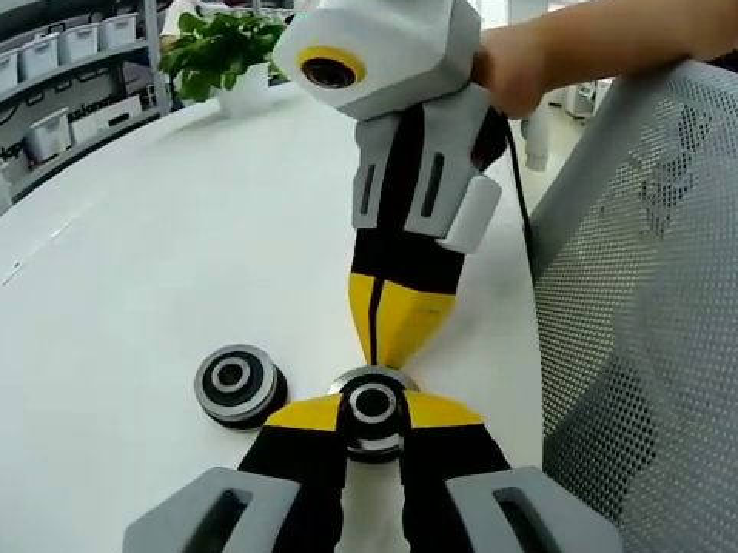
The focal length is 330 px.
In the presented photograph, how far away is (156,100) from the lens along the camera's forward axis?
2.007 meters

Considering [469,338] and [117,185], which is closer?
[469,338]

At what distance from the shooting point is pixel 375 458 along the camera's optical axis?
12.1cm

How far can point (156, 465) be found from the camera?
115 mm

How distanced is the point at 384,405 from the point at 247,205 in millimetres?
256

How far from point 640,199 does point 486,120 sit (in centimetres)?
12.4

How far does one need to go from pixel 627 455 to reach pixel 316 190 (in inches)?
13.22

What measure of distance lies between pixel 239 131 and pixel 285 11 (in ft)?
12.531

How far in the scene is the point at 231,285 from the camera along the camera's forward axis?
0.716 feet

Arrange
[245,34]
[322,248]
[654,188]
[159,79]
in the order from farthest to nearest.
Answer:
1. [159,79]
2. [245,34]
3. [322,248]
4. [654,188]

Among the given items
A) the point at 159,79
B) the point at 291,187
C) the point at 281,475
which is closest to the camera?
the point at 281,475

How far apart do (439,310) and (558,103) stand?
20.574 ft

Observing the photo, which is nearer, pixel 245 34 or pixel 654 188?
pixel 654 188

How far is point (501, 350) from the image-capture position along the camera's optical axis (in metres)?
0.166

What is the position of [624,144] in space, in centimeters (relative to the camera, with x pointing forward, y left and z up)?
(15.9, -17.7, 8.8)

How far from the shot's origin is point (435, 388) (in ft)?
0.500

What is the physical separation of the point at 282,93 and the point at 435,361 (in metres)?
1.085

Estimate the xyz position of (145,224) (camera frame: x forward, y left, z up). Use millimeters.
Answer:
(300, 252, 52)

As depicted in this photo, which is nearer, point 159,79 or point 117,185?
point 117,185

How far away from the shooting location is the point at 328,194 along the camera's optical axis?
31.8 cm

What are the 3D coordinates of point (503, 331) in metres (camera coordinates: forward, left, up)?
(0.176, -0.077, -0.033)

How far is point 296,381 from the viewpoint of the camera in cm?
16.0

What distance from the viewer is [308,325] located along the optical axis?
0.618ft
